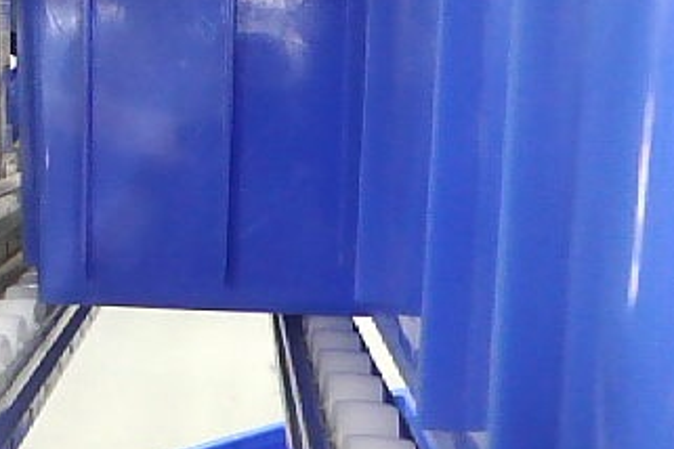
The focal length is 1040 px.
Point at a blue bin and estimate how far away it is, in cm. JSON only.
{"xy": [192, 150], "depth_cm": 51.1}
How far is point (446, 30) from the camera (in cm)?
25.7
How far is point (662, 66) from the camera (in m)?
0.158
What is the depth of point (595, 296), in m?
0.182
